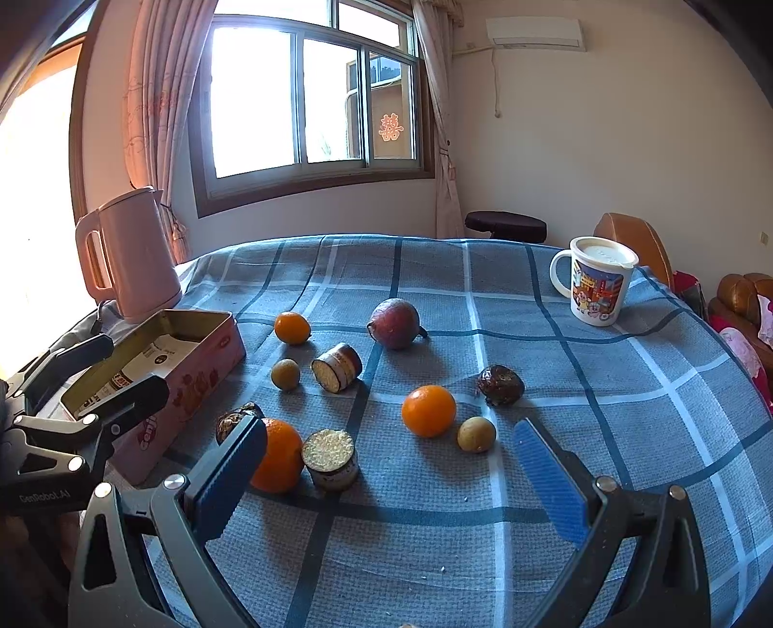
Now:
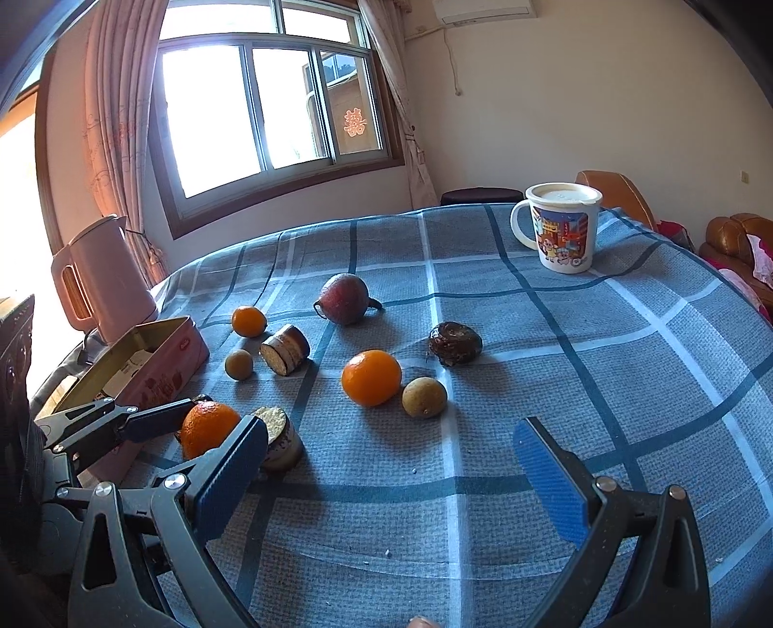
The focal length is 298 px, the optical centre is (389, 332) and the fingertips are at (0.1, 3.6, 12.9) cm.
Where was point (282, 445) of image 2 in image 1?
[348, 469]
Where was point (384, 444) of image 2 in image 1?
[438, 473]
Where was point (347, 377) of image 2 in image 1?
[408, 408]
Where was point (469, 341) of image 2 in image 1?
[516, 387]
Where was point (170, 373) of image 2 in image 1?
[207, 371]
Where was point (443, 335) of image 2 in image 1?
[495, 378]
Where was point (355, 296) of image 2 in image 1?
[409, 324]
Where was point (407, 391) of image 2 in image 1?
[465, 428]
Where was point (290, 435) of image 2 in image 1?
[354, 460]
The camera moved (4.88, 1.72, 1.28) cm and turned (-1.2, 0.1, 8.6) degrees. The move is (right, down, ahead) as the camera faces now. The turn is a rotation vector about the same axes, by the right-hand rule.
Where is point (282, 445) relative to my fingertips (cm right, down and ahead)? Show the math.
Same point in image 1: (348, 469)
Lens distortion: too large to triangulate
Estimated depth ≈ 15.3 cm
Right of the camera ≈ -6.1 cm
Down from the camera ≈ 6.4 cm
Offset = (right, down, depth) − fingertips = (-6.1, 6.4, 15.3) − (0.1, 3.6, 12.9) = (-6.2, 2.8, 2.4) cm
Would the fingertips close on that exact spot? no
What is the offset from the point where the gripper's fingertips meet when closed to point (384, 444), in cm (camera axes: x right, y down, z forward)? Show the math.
Same point in image 1: (438, 473)
Lens distortion: too large to triangulate
Estimated depth ≈ 17.0 cm
Right of the camera ≈ -0.3 cm
Down from the camera ≈ 6.7 cm
Offset = (right, down, depth) − fingertips = (-0.3, 6.7, 17.0) − (0.1, 3.6, 12.9) = (-0.4, 3.1, 4.1) cm
Would the fingertips close on that exact spot? no
